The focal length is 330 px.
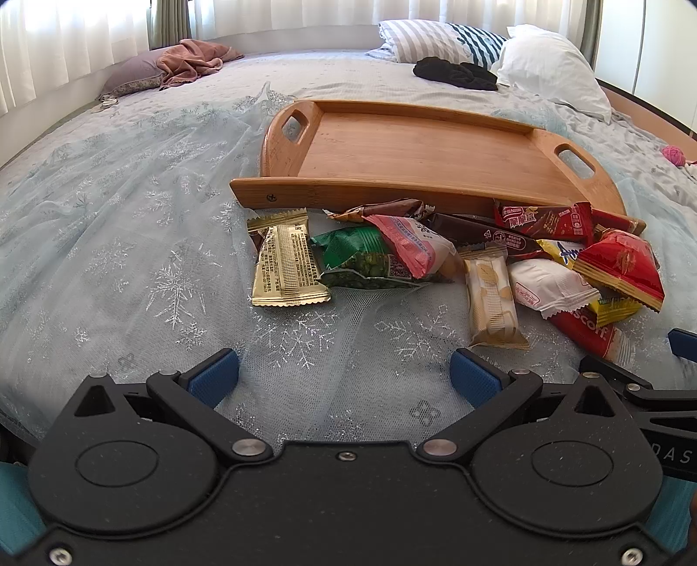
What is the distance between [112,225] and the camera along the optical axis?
22.1 cm

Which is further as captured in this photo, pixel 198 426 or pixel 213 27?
pixel 213 27

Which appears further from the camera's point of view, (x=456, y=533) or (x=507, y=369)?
(x=507, y=369)

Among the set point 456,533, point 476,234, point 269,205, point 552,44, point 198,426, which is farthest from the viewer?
point 552,44

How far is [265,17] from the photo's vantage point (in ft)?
4.046

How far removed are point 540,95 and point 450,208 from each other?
996 mm

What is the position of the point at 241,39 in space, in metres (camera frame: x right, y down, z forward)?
(-0.556, -1.230, 1.310)

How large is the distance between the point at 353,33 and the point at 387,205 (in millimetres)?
1641

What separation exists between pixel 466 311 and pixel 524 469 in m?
0.123

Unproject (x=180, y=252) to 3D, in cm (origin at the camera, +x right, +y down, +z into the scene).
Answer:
(-11.2, -1.5, 19.7)

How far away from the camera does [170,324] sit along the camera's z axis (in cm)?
15.6

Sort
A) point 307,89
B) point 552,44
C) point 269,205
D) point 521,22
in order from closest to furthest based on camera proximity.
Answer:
1. point 269,205
2. point 307,89
3. point 552,44
4. point 521,22

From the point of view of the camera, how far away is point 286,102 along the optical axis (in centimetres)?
36.5

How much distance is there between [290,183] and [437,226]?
0.345ft

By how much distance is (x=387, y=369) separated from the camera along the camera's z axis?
0.464 ft

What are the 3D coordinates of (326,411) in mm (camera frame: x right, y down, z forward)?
(-8, 57, 126)

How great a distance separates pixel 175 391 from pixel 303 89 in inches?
24.30

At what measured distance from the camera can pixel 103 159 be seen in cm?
33.0

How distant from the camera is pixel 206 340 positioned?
150 mm

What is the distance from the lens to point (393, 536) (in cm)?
3.7

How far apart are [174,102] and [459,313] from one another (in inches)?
29.37

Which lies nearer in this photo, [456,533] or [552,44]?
[456,533]

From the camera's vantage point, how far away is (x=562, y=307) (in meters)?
0.139
